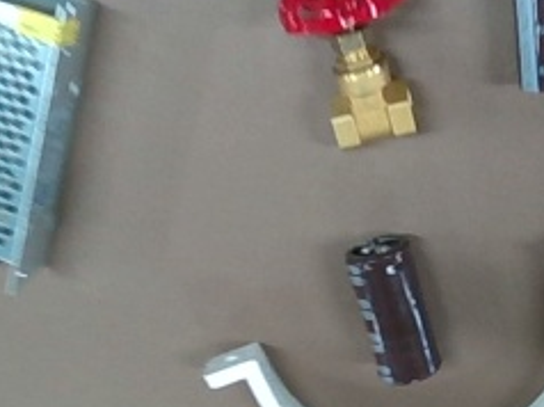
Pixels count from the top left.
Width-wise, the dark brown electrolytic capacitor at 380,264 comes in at 1.1 inches.
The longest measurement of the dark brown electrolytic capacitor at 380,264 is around 2.6 inches.
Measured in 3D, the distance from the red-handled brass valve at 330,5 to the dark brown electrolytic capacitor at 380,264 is 4.5 inches.
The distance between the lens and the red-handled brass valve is 13.4 inches.
